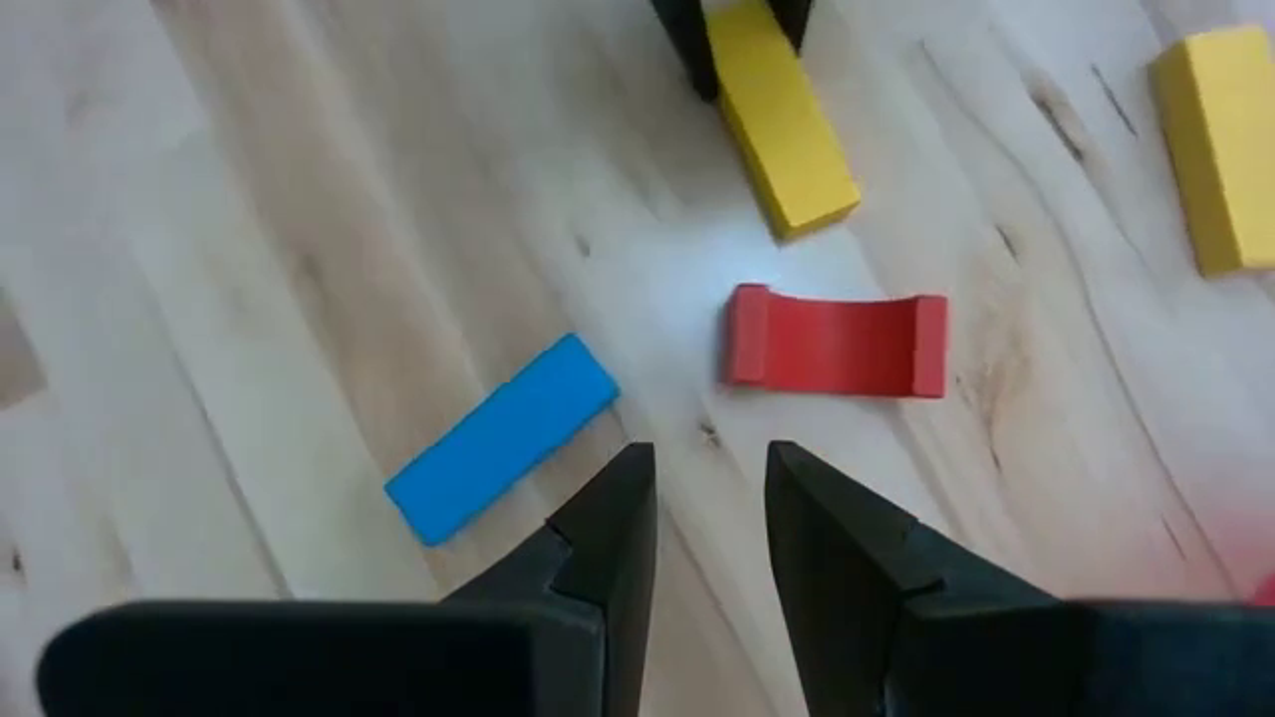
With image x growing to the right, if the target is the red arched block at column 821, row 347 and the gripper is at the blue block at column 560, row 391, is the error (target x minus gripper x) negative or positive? positive
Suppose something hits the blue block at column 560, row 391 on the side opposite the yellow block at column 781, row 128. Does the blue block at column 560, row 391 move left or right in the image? right
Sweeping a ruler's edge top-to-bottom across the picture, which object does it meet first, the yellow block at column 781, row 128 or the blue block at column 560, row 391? the yellow block
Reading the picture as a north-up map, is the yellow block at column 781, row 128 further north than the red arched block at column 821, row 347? yes
